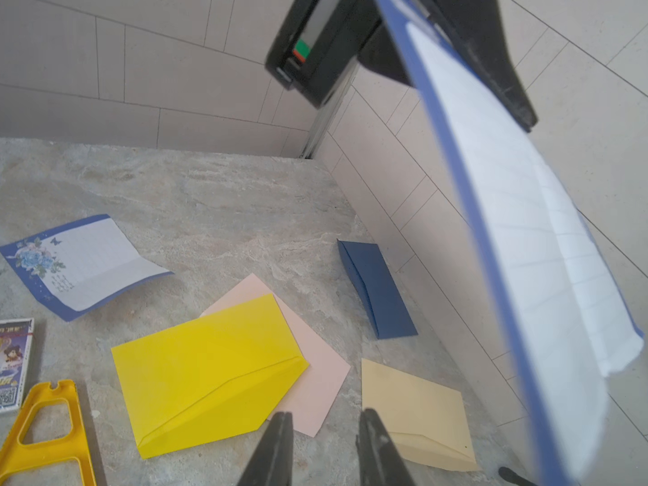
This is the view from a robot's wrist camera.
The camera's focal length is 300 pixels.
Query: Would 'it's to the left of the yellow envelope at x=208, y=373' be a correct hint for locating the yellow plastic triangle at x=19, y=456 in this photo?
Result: yes
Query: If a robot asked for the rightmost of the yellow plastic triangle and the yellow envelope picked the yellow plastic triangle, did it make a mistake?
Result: yes
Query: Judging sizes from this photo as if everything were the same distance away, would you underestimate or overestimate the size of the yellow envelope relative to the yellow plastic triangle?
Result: underestimate
